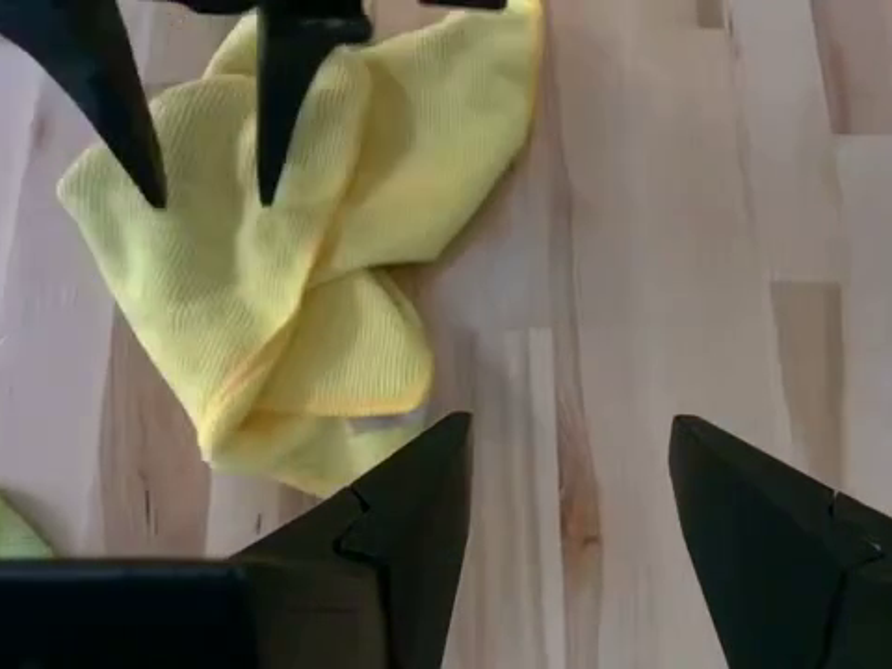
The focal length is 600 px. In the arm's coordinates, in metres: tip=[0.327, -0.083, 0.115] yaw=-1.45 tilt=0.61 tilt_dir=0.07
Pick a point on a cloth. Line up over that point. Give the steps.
Cloth: pixel (270, 314)
Going straight down, the gripper lands at: (545, 475)
Error right in the image ≈ -0.096 m
Error up in the image ≈ 0.052 m
Image right, in the arm's axes = (cos(yaw), sin(yaw)) = (cos(-1.45), sin(-1.45)) = (0.121, -0.993)
Image up, in the arm's axes = (-sin(yaw), cos(yaw)) = (0.993, 0.121)
Move = error right · image right + error up · image up = -0.096 · (0.121, -0.993) + 0.052 · (0.993, 0.121) = (0.040, 0.102) m
Target = tip + move = (0.327, -0.083) + (0.040, 0.102) = (0.367, 0.019) m
Distance to move = √(0.040² + 0.102²) = 0.110 m
Lined up before moving (within 0.02 m)? 0.110 ≥ 0.02, so no
